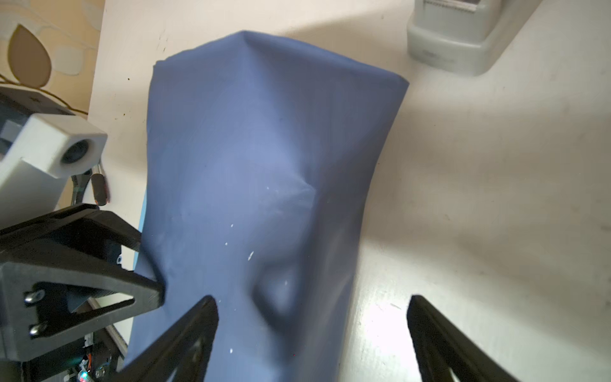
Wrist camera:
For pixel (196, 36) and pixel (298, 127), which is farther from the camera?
Pixel (196, 36).
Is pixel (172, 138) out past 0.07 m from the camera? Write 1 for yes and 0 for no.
1
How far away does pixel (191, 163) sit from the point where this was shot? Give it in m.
0.127 m.
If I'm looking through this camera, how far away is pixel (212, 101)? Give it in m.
0.115 m.
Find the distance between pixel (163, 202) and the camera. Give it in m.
0.147 m.
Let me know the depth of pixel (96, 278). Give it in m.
0.138 m.
